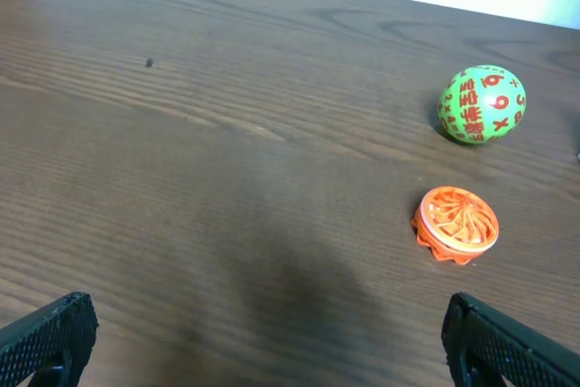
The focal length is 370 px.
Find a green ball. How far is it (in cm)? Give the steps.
Location: (480, 108)
Opposite edges: (469, 68), (493, 139)
Size in the image = √((493 - 469)² + (139 - 68)²) = 75 px
True size ≈ 6.2 cm
Distance = focal length × true size / size in the image = 370 × 6.2 / 75 = 30.6 cm
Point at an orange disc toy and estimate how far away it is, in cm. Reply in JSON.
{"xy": [455, 223], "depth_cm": 24.3}
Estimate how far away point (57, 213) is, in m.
0.249
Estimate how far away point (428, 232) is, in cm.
24.3
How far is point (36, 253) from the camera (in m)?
0.229
